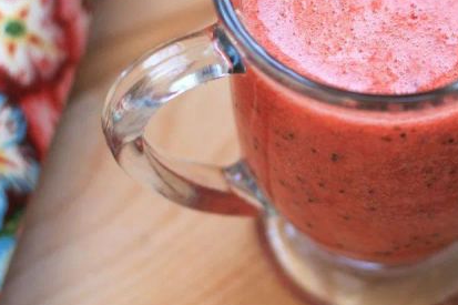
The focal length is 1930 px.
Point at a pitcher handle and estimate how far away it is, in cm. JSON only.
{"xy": [149, 100], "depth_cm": 37.5}
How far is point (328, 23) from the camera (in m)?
0.381
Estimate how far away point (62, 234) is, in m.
0.428
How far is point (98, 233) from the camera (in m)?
0.429
